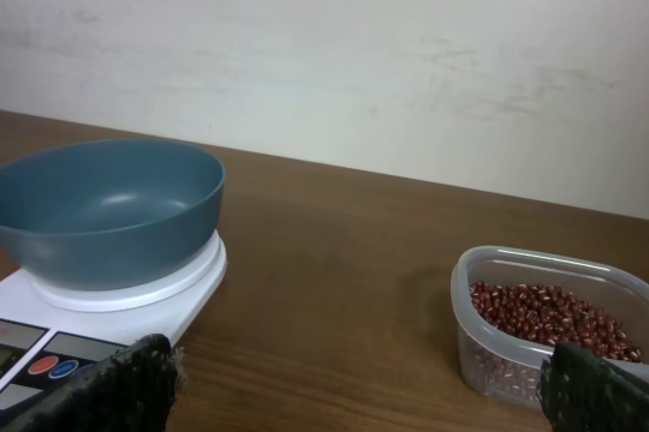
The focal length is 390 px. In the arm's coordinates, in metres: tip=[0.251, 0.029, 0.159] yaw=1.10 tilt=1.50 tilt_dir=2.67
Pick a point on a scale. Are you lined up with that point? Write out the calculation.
Scale: at (57, 328)
Going straight down, the gripper lands: below the picture
Gap right in the picture ≈ -0.204 m
Gap up in the picture ≈ 0.132 m
Picture right, in the arm's axes = (cos(yaw), sin(yaw)) = (cos(1.10), sin(1.10)) = (0.454, 0.891)
Picture up, in the arm's axes = (-sin(yaw), cos(yaw)) = (-0.891, 0.454)
Move = gap right × picture right + gap up × picture up = -0.204 × (0.454, 0.891) + 0.132 × (-0.891, 0.454) = (-0.210, -0.122) m
Target = tip + move = (0.251, 0.029) + (-0.210, -0.122) = (0.041, -0.093) m
Distance to move = √((-0.210)² + (-0.122)²) = 0.243 m
Lined up (within 0.02 m)? 0.243 ≥ 0.02, so no
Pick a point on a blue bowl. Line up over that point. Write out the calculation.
Blue bowl: at (101, 209)
Going straight down, the gripper lands: below the picture
Gap right in the picture ≈ -0.240 m
Gap up in the picture ≈ 0.254 m
Picture right, in the arm's axes = (cos(yaw), sin(yaw)) = (cos(1.10), sin(1.10)) = (0.454, 0.891)
Picture up, in the arm's axes = (-sin(yaw), cos(yaw)) = (-0.891, 0.454)
Move = gap right × picture right + gap up × picture up = -0.240 × (0.454, 0.891) + 0.254 × (-0.891, 0.454) = (-0.335, -0.099) m
Target = tip + move = (0.251, 0.029) + (-0.335, -0.099) = (-0.084, -0.070) m
Distance to move = √((-0.335)² + (-0.099)²) = 0.349 m
Lined up before moving (within 0.02 m)? 0.349 ≥ 0.02, so no
